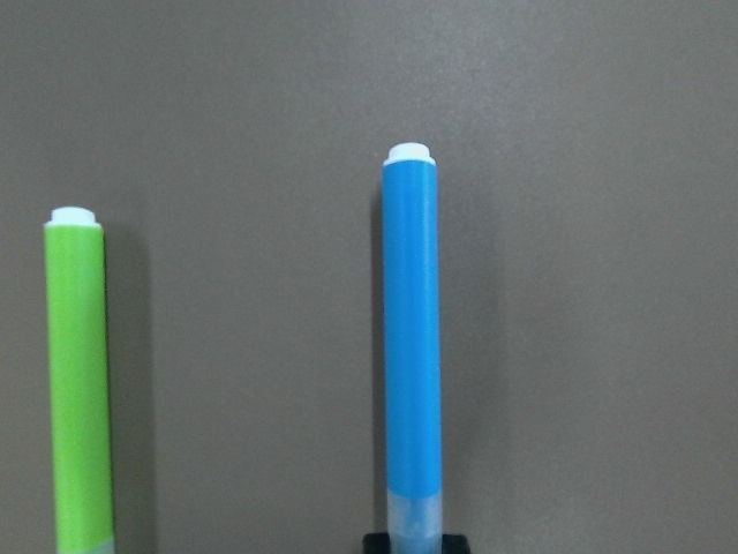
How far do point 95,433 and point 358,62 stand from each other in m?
0.140

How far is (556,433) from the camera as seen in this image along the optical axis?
167 millimetres

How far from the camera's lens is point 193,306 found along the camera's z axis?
0.552 ft

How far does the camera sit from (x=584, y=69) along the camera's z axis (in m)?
0.174

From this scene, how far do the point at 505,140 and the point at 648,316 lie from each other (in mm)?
73

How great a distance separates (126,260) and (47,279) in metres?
0.022

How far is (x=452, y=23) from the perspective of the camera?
6.85 inches

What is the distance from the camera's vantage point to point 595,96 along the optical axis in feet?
0.568

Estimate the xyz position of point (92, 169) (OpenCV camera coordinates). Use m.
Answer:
(-0.089, -0.034, 0.170)

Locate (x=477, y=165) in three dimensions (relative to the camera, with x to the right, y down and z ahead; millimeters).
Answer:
(35, -35, 171)

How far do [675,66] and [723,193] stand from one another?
0.044 meters

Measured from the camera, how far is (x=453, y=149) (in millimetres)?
172

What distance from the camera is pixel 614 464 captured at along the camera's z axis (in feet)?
0.547

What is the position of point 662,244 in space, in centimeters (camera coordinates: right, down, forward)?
(9.4, -1.0, 17.1)

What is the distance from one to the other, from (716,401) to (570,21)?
0.131 metres

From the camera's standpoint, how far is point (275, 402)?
0.166 meters

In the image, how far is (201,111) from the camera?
0.563 feet

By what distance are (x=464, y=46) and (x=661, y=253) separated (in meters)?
0.092
